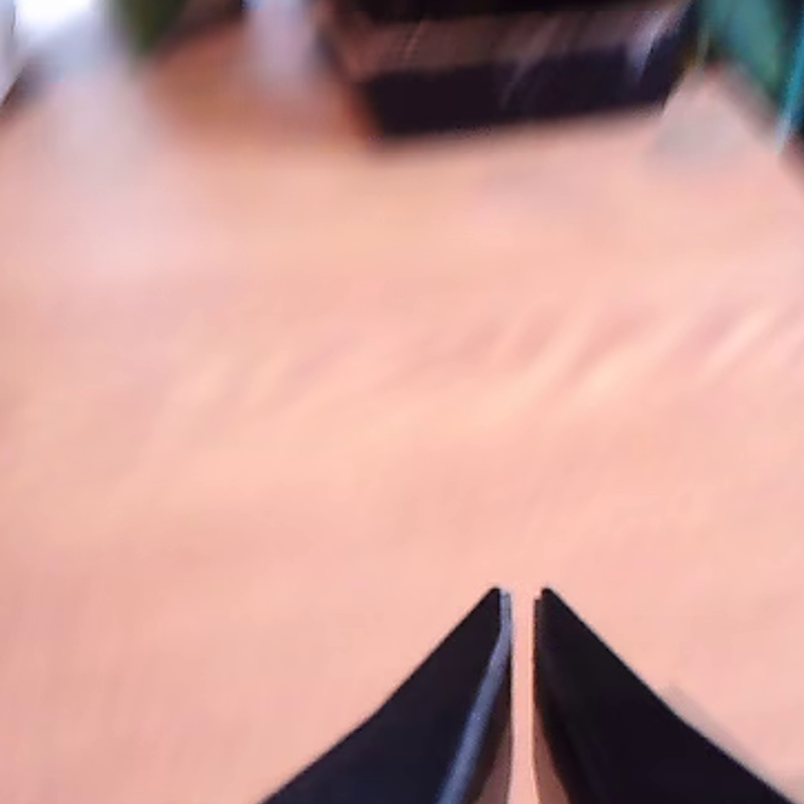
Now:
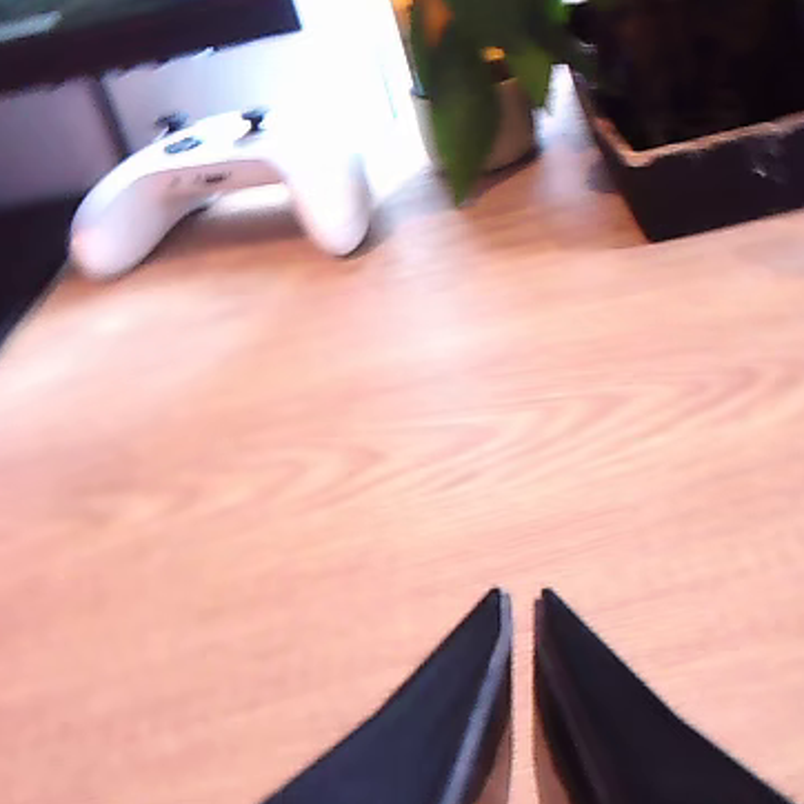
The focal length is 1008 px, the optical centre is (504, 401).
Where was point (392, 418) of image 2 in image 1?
[38, 356]
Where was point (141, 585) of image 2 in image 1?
out of view
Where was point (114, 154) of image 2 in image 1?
out of view
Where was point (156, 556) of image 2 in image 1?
out of view
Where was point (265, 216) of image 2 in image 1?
out of view
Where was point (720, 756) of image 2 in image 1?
on the gripper
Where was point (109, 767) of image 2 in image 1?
out of view
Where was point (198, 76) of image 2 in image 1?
out of view
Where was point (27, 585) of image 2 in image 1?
out of view
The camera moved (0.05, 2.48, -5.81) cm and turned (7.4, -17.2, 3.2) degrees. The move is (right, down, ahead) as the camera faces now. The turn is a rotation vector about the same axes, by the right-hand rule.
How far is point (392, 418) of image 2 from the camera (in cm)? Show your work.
Match in image 1: (38, 356)
Lens distortion: small
Without the rotation = (38, 356) rotated by (-7.4, 17.2, -3.2) degrees = (370, 502)
Shift in y = 502 - 418 = 84 px
Pixels from centre = 502 - 401 = 101 px
Depth = (focal length × move down - pixels from centre × move ahead) / shift = (1008 × 2.48 - 101 × (-5.81)) / 84 = (2499.84 - (-586.81)) / 84 = 3086.65 / 84 = 36.7 cm
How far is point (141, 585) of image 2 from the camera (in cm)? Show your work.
Match in image 1: out of view, so can't triangulate
Depth ≈ 32.5 cm
